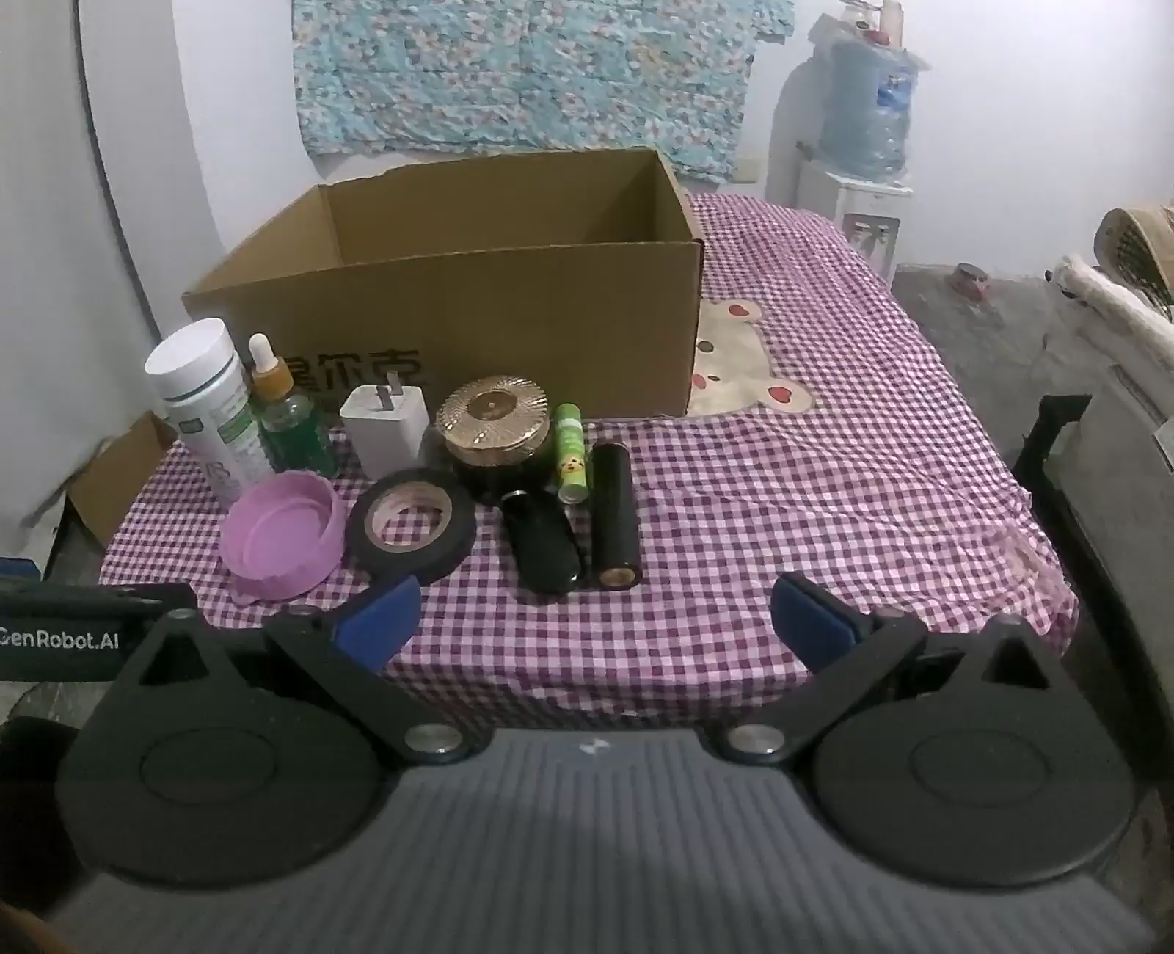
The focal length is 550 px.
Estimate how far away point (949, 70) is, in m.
1.146
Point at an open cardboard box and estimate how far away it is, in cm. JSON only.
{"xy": [470, 294], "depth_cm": 25.3}
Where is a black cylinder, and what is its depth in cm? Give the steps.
Location: (615, 514)
Edges: (591, 517), (638, 515)
Size in pixels = √((638 − 591)² + (517 − 515)²) = 47 px
Actual size ≈ 2.1 cm
Distance = focal length × actual size / size in pixels = 550 × 2.1 / 47 = 24.6 cm
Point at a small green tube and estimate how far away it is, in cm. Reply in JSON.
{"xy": [571, 452], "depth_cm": 27.7}
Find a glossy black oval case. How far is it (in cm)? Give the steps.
Location: (544, 540)
Edges: (511, 552), (573, 531)
Size in pixels = √((573 − 511)² + (552 − 531)²) = 65 px
Actual size ≈ 2.9 cm
Distance = focal length × actual size / size in pixels = 550 × 2.9 / 65 = 24.5 cm
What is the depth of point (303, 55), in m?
0.979
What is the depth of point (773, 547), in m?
0.241
